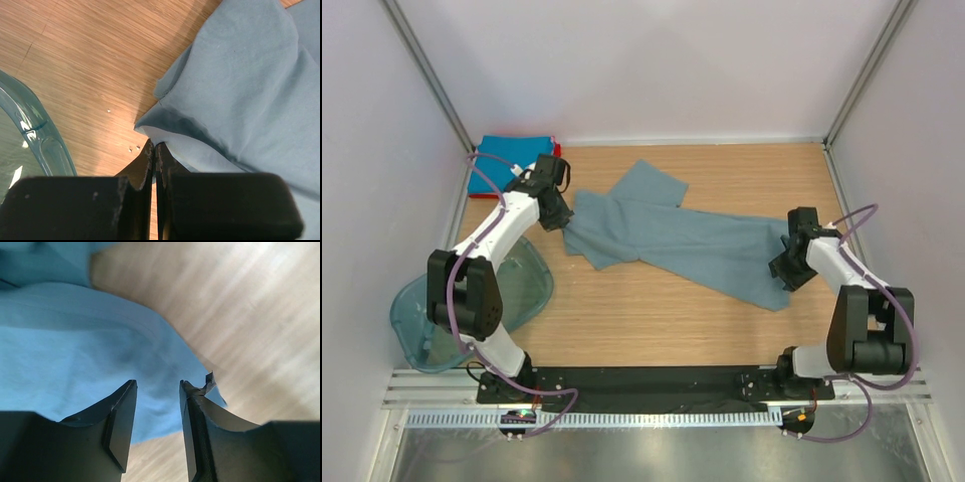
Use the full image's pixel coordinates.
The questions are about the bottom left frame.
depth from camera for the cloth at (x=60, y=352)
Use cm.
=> Around 16.2 cm.
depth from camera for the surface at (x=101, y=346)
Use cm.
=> Around 15.7 cm.
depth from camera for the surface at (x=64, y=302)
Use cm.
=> Around 12.9 cm.
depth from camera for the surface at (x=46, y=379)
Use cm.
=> Around 18.0 cm.
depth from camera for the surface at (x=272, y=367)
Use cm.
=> Around 16.5 cm.
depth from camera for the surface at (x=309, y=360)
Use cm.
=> Around 15.9 cm.
